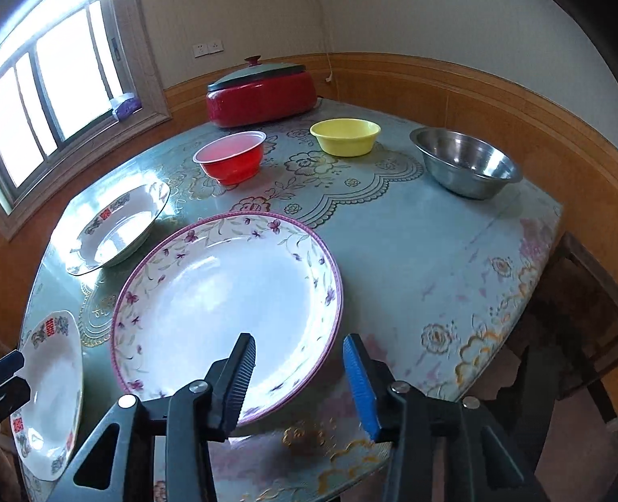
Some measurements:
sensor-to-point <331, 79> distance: 146.7 centimeters.
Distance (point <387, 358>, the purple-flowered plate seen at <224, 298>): 14.3 centimeters.
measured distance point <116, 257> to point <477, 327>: 37.9 centimeters.
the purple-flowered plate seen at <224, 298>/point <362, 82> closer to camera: The purple-flowered plate seen at <224, 298>.
